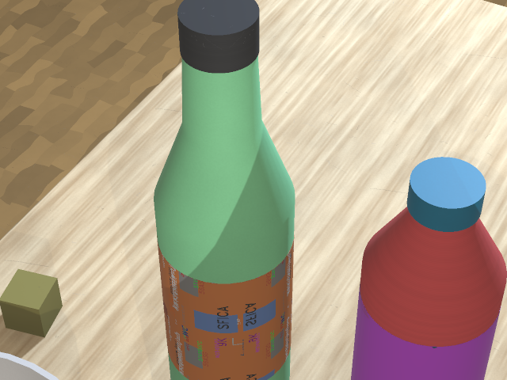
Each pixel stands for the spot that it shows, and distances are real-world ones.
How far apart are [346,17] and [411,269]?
38.8 cm

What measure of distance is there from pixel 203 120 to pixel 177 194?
39 mm

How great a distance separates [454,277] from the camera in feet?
1.444

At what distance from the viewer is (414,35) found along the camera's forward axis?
0.781 m

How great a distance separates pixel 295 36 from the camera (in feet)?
2.559

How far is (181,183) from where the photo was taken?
437 mm

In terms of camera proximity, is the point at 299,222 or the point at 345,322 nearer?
the point at 345,322

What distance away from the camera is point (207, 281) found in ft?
1.501

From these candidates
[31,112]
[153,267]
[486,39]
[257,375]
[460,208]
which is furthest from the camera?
[31,112]

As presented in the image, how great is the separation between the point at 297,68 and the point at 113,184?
164mm

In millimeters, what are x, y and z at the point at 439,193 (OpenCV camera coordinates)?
(73, 1, 428)

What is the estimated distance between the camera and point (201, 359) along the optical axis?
49.6 cm

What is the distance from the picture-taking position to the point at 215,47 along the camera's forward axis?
392 mm

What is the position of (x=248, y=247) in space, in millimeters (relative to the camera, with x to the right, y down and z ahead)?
(-2, 23, 445)

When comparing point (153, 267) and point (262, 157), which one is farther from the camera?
point (153, 267)

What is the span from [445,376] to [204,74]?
173 millimetres

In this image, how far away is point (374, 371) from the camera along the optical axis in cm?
48.6
